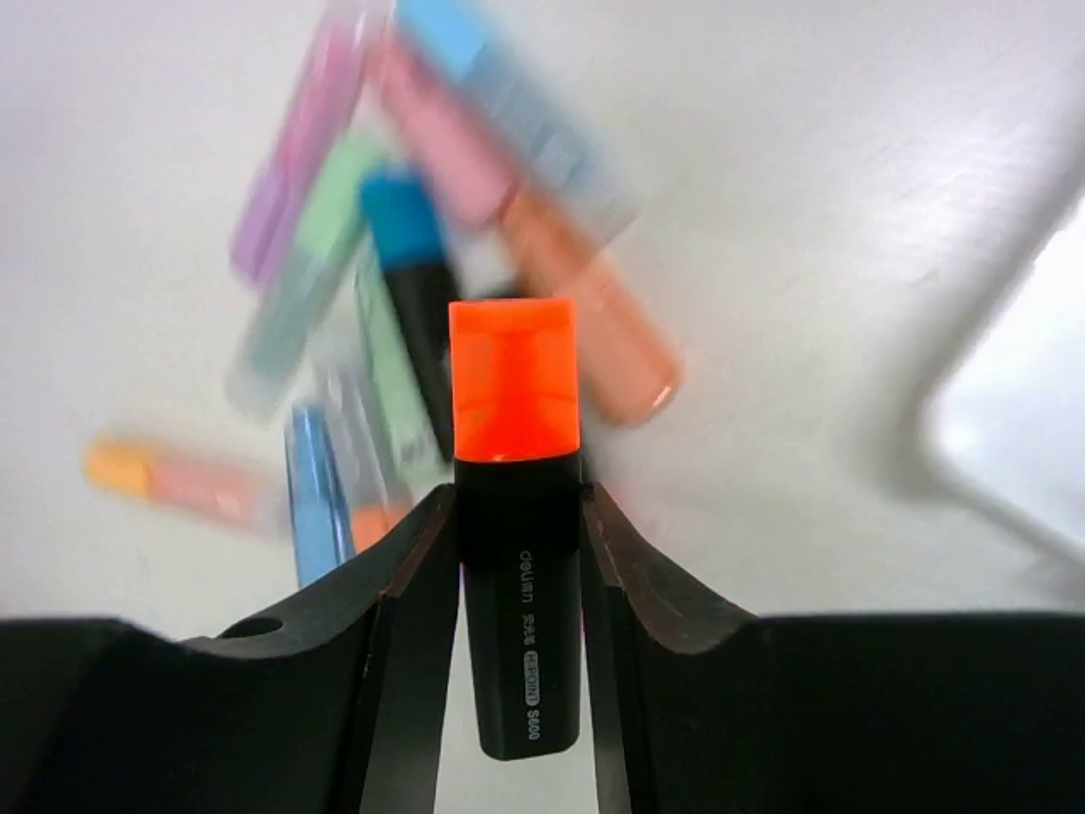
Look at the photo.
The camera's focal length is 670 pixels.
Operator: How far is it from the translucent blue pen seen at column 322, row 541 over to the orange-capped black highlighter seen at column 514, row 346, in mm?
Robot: 156 millimetres
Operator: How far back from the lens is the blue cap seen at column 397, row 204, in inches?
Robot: 9.1 inches
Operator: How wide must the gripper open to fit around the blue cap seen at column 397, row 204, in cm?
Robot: 2.3 centimetres
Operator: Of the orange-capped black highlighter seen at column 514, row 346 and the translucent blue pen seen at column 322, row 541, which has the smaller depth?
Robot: the orange-capped black highlighter
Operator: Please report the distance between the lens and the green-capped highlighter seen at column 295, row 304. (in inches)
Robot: 10.2 inches
